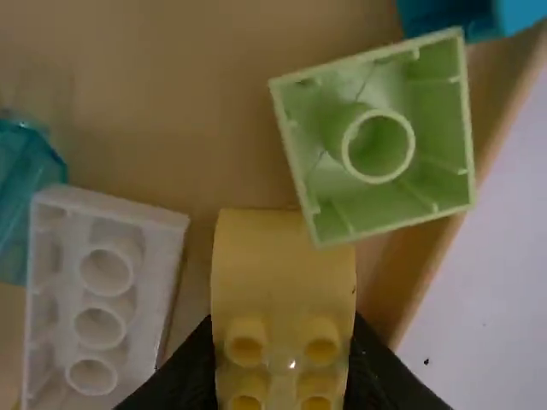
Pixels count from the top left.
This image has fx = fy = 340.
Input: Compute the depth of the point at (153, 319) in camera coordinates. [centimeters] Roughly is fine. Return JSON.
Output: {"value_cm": 8}
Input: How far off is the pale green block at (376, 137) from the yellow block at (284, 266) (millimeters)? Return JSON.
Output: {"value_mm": 32}
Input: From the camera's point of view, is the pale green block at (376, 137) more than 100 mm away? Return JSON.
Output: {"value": false}
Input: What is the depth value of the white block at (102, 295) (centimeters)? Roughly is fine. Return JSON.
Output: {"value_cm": 8}
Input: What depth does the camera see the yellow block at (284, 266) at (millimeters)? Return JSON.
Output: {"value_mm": 71}
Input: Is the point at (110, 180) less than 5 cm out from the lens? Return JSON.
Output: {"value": false}
